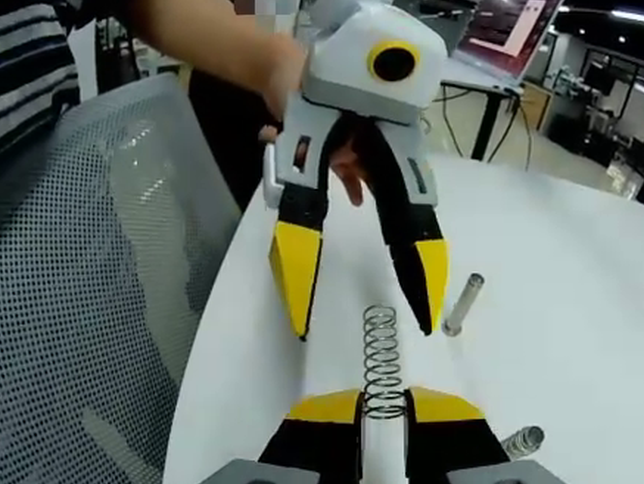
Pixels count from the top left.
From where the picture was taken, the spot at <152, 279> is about 218 millimeters away.
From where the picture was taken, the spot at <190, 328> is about 243 millimeters away.
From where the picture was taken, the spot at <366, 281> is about 269 millimeters away.
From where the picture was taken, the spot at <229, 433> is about 160 millimeters away.
